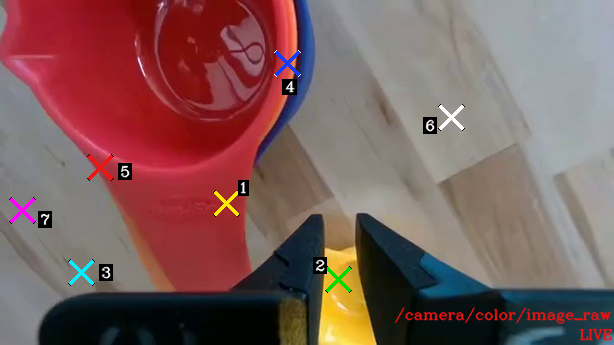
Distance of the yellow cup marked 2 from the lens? About 0.148 metres.
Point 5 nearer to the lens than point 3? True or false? True.
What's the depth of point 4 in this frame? 0.081 metres, roughly.
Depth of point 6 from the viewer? 0.136 metres.
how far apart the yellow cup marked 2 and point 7 roughly 0.187 metres
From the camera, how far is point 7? It's roughly 0.180 metres from the lens.
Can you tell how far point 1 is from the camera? Maybe 0.098 metres.
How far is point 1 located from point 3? My estimate is 0.153 metres.
